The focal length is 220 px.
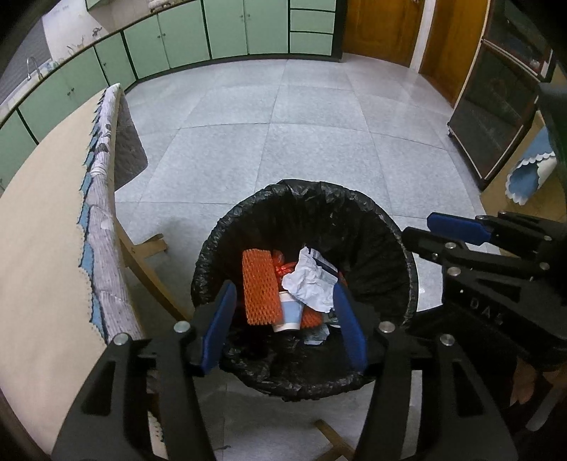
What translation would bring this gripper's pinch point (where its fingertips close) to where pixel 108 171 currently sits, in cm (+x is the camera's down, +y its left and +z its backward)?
(-8.7, 15.1, -0.6)

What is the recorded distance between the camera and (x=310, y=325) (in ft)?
1.341

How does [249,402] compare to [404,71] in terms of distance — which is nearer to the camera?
[249,402]

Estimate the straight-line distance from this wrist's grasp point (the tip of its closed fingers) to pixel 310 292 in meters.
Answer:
0.285

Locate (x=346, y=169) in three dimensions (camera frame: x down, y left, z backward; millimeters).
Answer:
(-249, -244, -816)

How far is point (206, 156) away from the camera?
34.07 inches

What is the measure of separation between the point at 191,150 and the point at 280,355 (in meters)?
0.917

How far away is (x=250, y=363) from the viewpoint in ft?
0.808

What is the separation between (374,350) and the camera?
72 millimetres

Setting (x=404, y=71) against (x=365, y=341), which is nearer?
(x=365, y=341)

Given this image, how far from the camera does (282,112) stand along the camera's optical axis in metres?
1.021

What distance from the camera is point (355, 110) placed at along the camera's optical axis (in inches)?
41.62

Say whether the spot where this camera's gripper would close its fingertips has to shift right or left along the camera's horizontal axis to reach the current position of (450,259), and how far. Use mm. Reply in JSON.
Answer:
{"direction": "right", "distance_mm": 87}

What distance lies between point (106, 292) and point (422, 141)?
132.3 centimetres

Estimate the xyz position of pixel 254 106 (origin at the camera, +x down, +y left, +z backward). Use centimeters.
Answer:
(-70.5, 16.9, -106.2)

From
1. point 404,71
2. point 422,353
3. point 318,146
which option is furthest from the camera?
point 404,71

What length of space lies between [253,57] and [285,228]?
1978mm

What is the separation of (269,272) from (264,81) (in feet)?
4.686

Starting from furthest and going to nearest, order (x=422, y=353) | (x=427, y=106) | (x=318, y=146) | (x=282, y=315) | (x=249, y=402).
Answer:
(x=427, y=106) > (x=318, y=146) > (x=249, y=402) > (x=282, y=315) > (x=422, y=353)

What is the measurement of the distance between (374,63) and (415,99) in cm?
82.7

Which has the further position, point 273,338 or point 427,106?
point 427,106

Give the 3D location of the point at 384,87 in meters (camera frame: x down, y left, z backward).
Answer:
(-1.128, -0.776, -1.285)

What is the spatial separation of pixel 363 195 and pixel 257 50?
1.968 m

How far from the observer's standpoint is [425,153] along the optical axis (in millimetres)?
900

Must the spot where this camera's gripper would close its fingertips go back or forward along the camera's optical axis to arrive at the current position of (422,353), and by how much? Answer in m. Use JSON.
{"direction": "back", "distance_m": 0.067}

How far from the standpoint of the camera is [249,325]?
13.86 inches

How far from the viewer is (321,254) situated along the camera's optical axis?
473 mm
